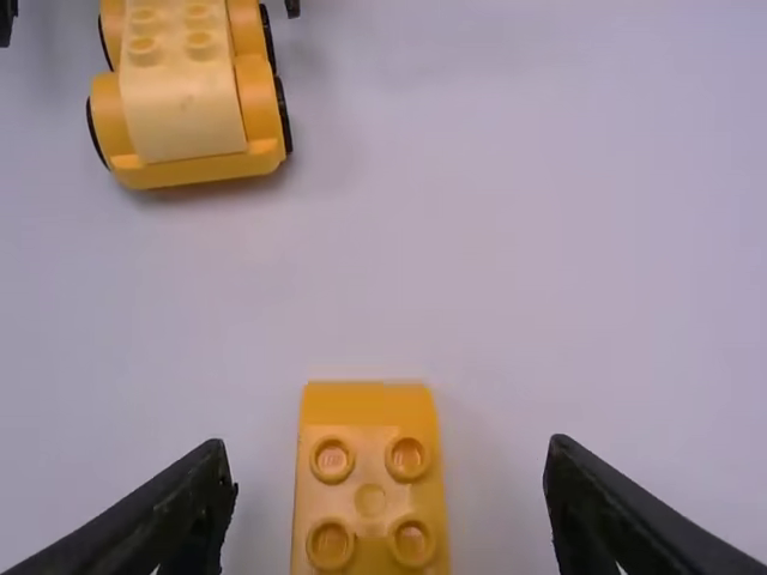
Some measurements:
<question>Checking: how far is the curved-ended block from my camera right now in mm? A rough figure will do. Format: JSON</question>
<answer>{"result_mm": 96}</answer>
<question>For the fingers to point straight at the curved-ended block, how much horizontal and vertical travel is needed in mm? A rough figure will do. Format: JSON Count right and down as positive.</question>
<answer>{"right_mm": -4, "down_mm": 4}</answer>
